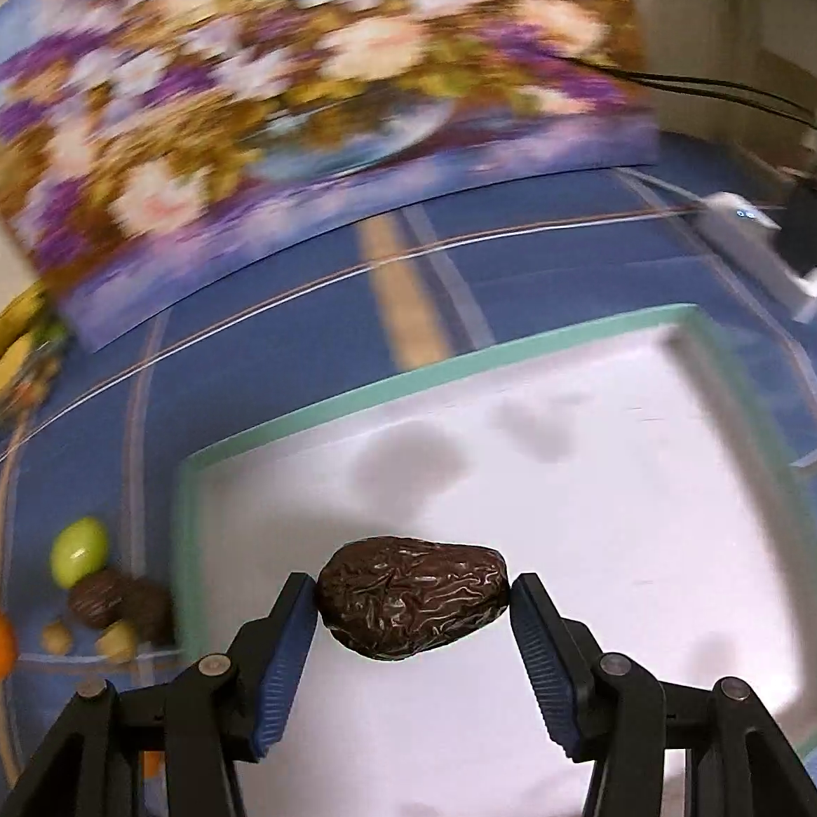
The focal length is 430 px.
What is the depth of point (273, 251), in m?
0.315
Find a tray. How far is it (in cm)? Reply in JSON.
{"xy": [612, 454], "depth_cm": 19.1}
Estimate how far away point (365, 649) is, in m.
0.105
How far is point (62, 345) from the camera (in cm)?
34.4
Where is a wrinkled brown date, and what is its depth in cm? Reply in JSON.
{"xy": [394, 599], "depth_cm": 10.6}
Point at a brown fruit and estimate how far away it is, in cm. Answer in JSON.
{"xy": [97, 596], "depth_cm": 19.9}
